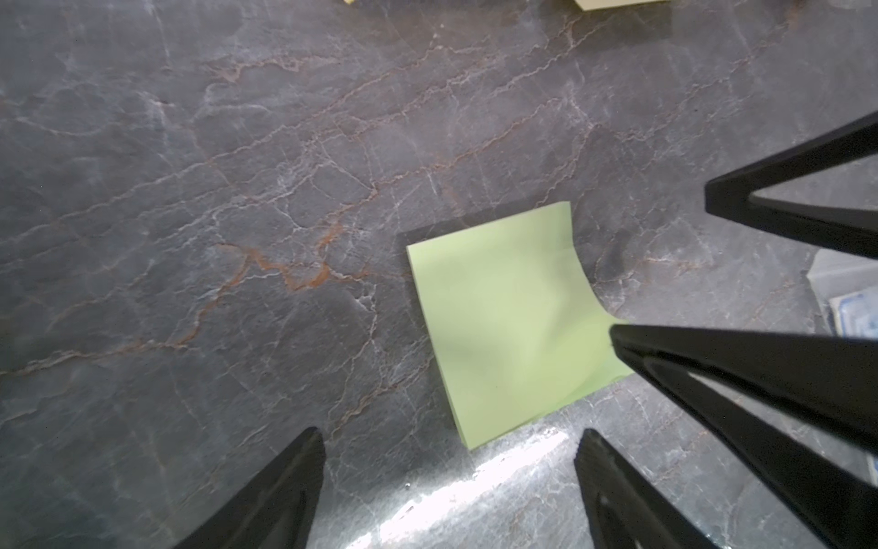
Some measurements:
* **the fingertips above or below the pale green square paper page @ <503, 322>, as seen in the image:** Below.
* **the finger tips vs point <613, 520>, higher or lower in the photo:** Higher.
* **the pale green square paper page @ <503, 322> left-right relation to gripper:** Right.
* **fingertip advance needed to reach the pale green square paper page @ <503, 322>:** 45 mm.
